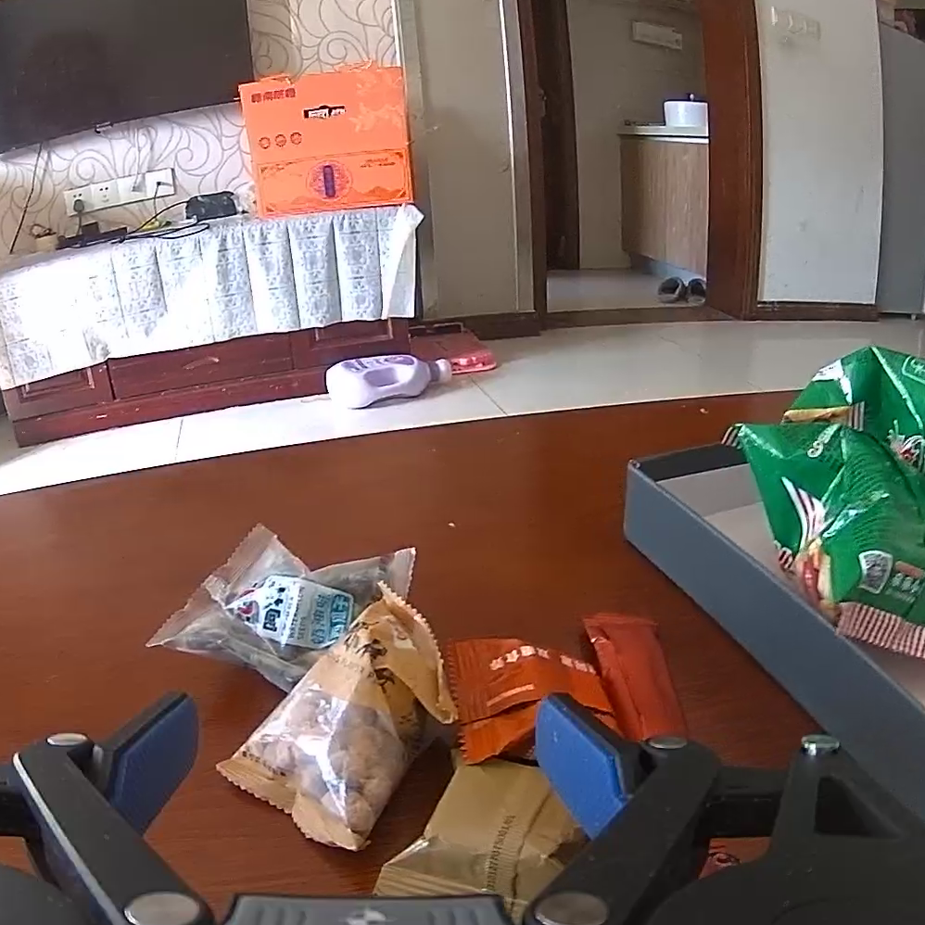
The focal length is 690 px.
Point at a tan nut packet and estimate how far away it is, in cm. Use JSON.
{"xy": [344, 741], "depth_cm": 20.1}
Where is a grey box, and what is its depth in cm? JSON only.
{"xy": [742, 602], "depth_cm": 24.6}
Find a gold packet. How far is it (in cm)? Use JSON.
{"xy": [492, 834], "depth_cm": 16.9}
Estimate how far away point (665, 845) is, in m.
0.071
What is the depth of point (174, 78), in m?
1.633
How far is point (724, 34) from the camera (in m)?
1.833
